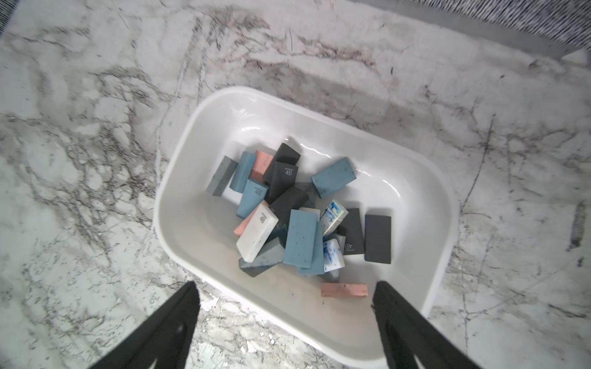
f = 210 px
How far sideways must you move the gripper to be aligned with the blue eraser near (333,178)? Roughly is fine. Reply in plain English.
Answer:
Roughly 5cm to the right for the blue eraser near (333,178).
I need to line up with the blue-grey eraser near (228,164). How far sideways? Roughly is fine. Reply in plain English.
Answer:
For the blue-grey eraser near (228,164): 7cm to the left.
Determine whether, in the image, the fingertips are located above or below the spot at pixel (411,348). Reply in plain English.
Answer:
In the image, the fingertips are above the spot at pixel (411,348).
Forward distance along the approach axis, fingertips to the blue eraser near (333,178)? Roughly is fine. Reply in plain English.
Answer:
Something like 14cm.
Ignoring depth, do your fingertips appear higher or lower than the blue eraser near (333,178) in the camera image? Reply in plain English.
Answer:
In the camera image, the fingertips appear lower than the blue eraser near (333,178).
